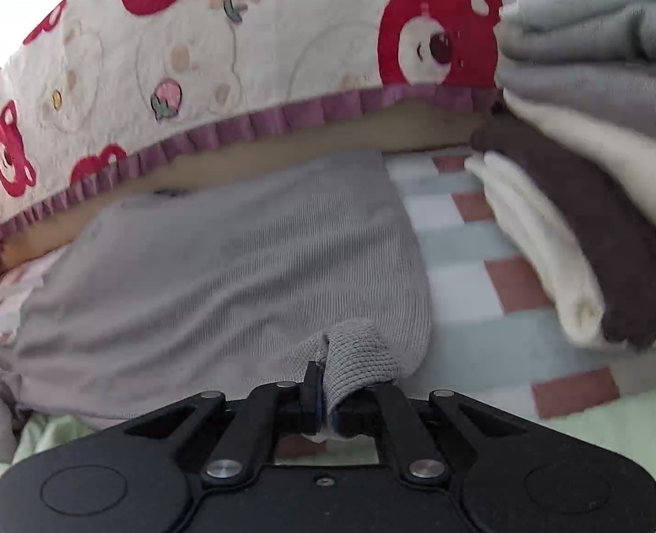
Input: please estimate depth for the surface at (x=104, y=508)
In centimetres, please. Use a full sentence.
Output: From the lens, the surface at (x=104, y=508) is about 3.7 cm away.
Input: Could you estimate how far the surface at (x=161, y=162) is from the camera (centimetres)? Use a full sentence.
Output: The distance from the camera to the surface at (x=161, y=162) is 54.8 cm.
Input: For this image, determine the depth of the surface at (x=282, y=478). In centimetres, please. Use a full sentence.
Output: From the viewpoint of this photo, the surface at (x=282, y=478) is 5.3 cm away.
